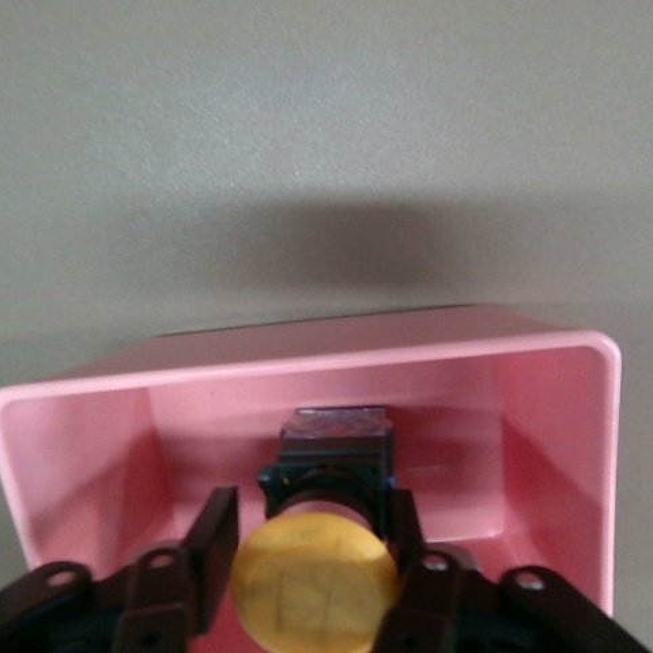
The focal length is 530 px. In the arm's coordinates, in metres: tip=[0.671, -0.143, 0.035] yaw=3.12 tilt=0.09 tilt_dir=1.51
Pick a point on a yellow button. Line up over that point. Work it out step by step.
Yellow button: at (316, 578)
Going straight down, the gripper lands at: (315, 520)
Gap right in the picture ≈ 0.004 m
Gap up in the picture ≈ 0.014 m (measured in the arm's xy plane; from this camera angle, the point appears below the landing spot)
Picture right, in the arm's axes = (cos(yaw), sin(yaw)) = (cos(3.12), sin(3.12)) = (-1.000, 0.022)
Picture up, in the arm's axes = (-sin(yaw), cos(yaw)) = (-0.022, -1.000)
Move = gap right · picture right + gap up · picture up = 0.004 · (-1.000, 0.022) + 0.014 · (-0.022, -1.000) = (-0.004, -0.014) m
Goal = tip + move = (0.671, -0.143) + (-0.004, -0.014) = (0.667, -0.157) m
Length of the move = √((-0.004)² + (-0.014)²) = 0.015 m
Lined up before the move (within 0.02 m)? 0.015 < 0.02, so yes
